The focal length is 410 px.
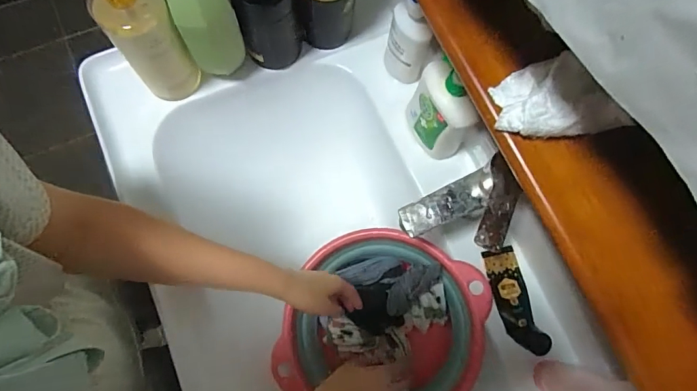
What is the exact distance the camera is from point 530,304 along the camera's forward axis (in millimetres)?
556

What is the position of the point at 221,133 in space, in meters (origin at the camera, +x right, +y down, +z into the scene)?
(-0.217, -0.106, 0.706)

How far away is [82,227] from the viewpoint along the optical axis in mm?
364

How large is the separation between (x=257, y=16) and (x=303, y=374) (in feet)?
1.629

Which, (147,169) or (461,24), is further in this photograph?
(147,169)

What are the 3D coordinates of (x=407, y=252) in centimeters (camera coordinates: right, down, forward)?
(9.0, 8.6, 63.0)

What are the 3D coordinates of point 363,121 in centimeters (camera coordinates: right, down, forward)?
(2.6, -13.1, 73.2)

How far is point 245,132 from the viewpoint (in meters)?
0.717

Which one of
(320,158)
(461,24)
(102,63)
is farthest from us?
(320,158)

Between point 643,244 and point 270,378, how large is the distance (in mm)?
474

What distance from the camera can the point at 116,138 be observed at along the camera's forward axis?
658mm

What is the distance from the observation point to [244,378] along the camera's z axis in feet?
1.833

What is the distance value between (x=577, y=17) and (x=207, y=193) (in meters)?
0.660

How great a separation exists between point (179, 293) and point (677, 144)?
55.3cm

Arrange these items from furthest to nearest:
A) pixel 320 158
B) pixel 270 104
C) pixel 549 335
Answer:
pixel 320 158, pixel 270 104, pixel 549 335

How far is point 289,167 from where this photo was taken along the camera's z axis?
2.513 ft

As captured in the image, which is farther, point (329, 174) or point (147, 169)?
point (329, 174)

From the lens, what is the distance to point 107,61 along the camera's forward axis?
0.598 metres

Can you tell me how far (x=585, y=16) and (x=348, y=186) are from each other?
0.610 meters

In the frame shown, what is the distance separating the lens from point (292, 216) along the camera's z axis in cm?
79.6

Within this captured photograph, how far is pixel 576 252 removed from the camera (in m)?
0.307

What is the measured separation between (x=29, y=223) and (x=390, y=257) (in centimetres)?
45.1

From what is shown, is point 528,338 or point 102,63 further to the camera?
point 102,63
